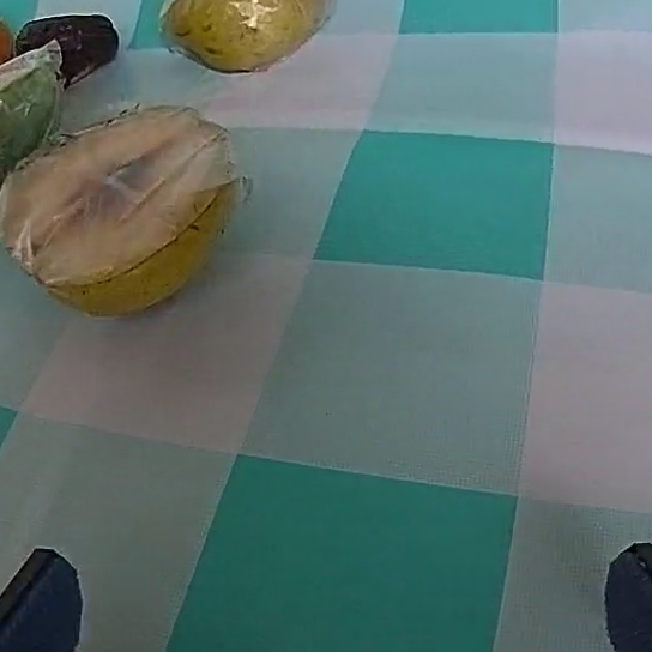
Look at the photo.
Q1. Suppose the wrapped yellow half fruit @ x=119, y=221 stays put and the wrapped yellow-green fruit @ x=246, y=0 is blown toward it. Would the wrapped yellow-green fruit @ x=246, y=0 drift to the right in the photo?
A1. no

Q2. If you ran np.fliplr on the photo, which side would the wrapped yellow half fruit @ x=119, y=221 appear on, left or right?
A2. right

